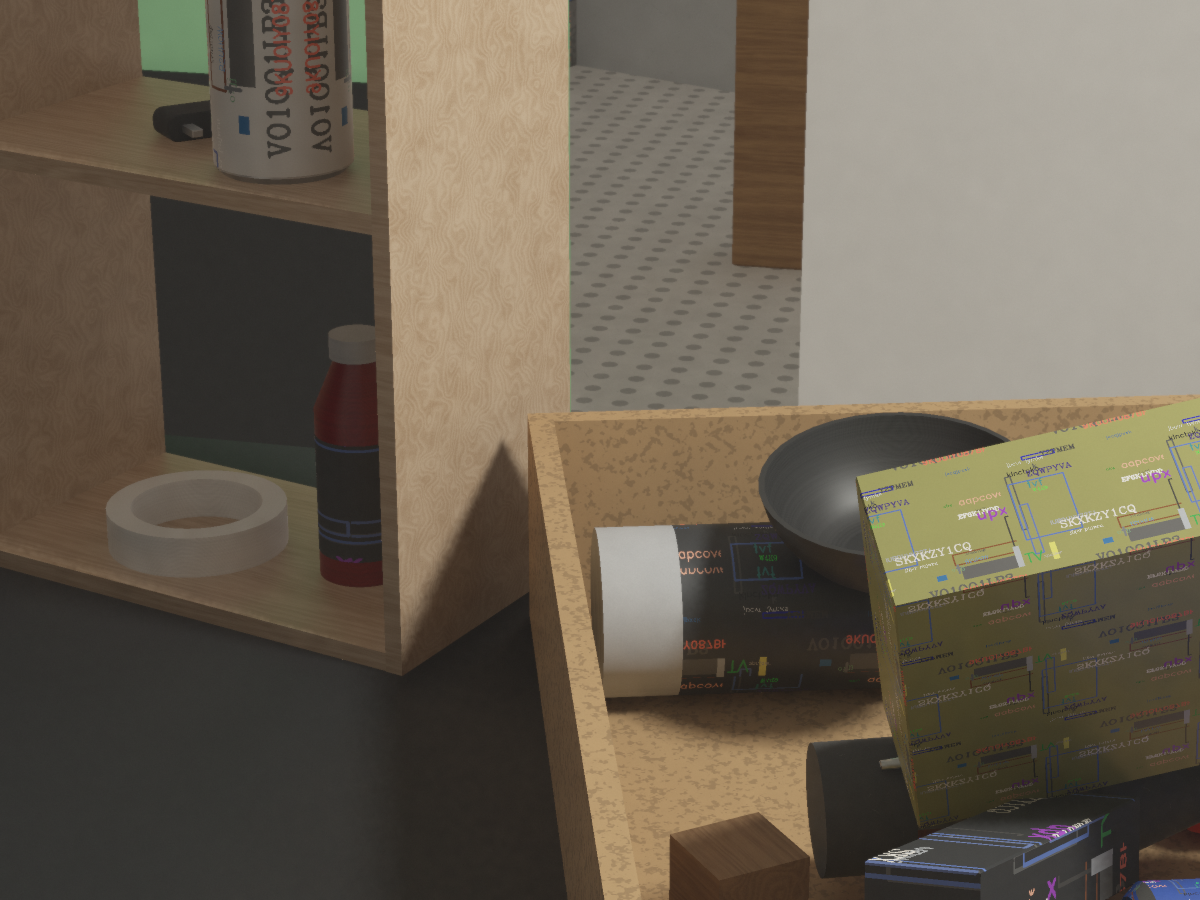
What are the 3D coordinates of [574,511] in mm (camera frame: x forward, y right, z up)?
(1499, -14, -33)

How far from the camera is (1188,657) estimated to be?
1.107 metres

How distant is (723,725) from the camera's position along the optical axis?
1402 mm

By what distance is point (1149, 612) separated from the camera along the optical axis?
1.078 m

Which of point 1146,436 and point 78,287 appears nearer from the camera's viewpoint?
point 1146,436

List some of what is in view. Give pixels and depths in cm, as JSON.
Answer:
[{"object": "box", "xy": [1019, 854], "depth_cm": 103.7}]

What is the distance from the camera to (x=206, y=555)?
5.096 ft

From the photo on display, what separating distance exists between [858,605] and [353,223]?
0.319m

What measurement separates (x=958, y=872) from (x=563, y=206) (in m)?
0.609

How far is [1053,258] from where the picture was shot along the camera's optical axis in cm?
253.9

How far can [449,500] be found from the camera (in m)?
1.471

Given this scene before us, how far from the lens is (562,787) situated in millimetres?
1263

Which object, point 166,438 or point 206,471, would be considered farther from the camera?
point 166,438

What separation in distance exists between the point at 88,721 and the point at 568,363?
1.114ft

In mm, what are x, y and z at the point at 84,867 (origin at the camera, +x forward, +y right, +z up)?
(1274, -238, -193)

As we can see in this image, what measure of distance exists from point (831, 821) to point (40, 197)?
66.0 centimetres

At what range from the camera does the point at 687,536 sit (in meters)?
1.407

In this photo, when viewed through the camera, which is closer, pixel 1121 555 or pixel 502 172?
pixel 1121 555
